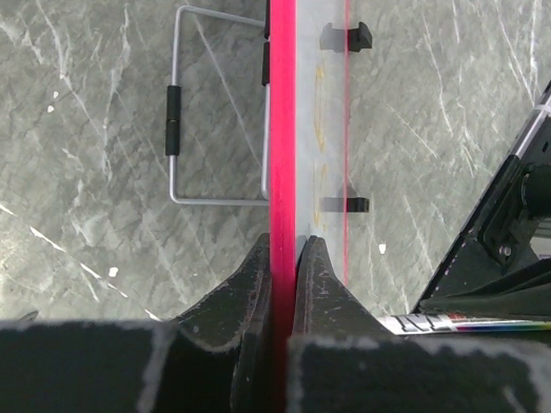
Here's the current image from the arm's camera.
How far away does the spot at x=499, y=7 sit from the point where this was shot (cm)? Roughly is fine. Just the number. 51
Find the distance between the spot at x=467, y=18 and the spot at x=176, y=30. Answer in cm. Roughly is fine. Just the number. 33
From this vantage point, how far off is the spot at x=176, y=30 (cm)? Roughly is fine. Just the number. 35
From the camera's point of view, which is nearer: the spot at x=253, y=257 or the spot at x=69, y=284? spot at x=253, y=257
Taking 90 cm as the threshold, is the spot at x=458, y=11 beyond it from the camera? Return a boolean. false
